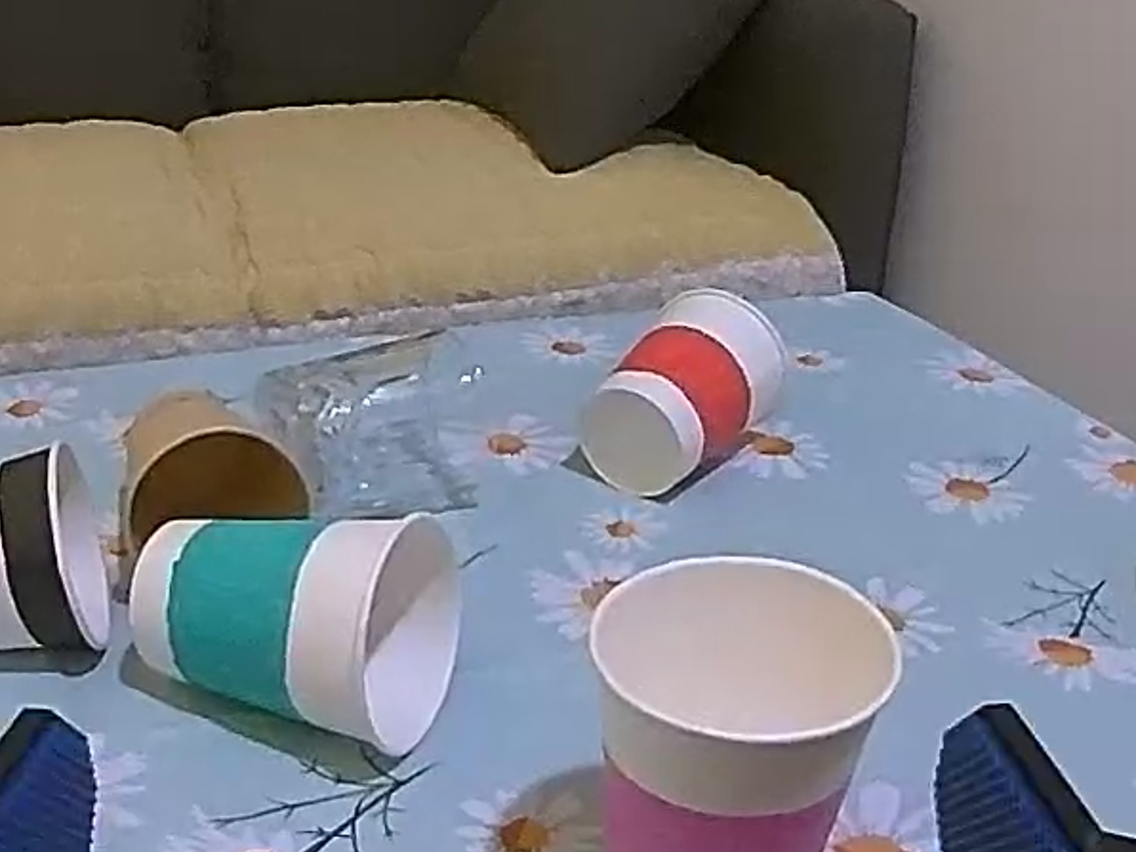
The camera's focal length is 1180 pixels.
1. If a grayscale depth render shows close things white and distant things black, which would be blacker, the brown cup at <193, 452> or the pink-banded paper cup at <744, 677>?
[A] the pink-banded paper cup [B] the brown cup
B
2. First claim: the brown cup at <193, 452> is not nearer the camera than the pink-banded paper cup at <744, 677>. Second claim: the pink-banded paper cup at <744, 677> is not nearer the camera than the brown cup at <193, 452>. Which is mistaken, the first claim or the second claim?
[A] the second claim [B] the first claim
A
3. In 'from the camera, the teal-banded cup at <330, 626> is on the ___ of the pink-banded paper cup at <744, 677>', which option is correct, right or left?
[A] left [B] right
A
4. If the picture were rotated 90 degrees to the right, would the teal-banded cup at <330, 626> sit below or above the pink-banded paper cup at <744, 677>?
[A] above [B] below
A
